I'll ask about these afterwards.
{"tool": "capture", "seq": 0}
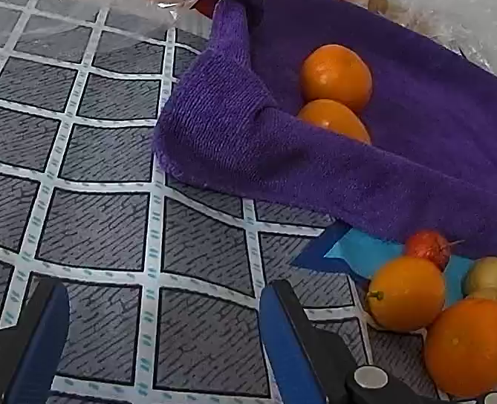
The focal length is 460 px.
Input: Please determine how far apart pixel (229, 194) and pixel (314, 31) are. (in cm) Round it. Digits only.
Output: 20
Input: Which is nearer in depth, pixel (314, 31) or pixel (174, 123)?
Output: pixel (174, 123)
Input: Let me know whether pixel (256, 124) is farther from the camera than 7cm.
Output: yes
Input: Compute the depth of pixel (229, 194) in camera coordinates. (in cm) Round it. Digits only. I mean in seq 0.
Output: 19
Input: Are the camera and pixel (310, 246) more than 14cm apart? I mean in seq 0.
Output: yes
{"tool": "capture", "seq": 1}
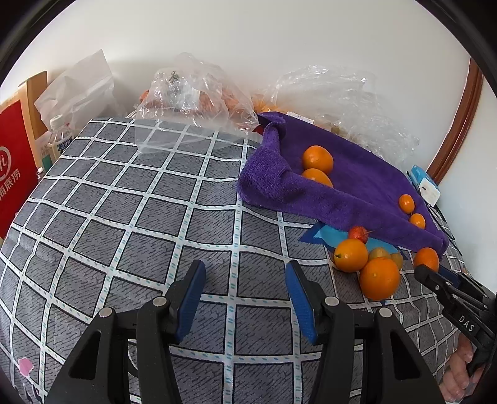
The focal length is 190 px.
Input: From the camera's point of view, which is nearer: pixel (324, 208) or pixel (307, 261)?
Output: pixel (307, 261)
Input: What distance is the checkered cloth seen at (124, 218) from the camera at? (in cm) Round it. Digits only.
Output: 13
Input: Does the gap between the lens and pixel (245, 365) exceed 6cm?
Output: yes
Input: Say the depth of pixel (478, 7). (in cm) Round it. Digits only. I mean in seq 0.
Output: 42
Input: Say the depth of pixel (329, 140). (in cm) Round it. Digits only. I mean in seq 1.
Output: 31
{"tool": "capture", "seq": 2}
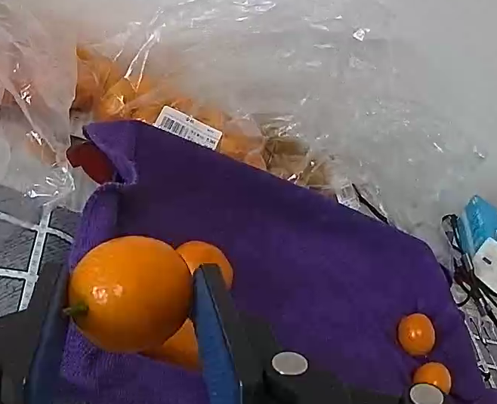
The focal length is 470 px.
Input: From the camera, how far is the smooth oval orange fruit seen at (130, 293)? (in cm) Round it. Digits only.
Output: 10
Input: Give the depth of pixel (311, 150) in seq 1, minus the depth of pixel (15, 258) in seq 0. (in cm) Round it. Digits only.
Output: 9
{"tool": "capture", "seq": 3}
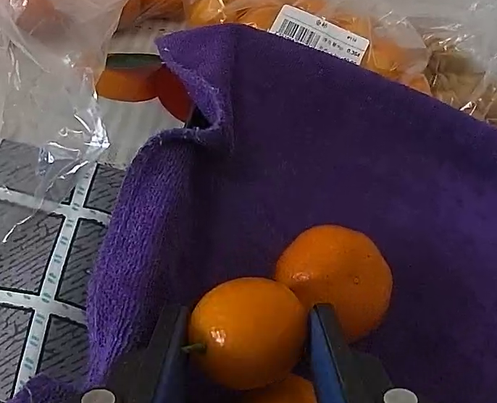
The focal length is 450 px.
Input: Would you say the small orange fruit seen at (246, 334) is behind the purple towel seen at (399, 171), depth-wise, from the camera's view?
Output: no
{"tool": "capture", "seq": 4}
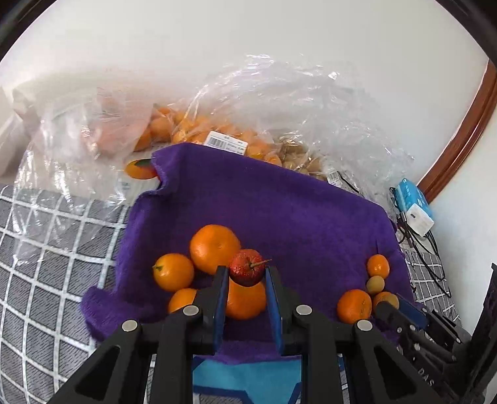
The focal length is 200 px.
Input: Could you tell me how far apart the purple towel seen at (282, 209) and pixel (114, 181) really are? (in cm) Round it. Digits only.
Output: 19
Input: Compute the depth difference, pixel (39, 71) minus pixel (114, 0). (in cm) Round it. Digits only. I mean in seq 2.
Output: -10
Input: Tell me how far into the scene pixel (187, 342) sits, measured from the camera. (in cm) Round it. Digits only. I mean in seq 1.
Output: 9
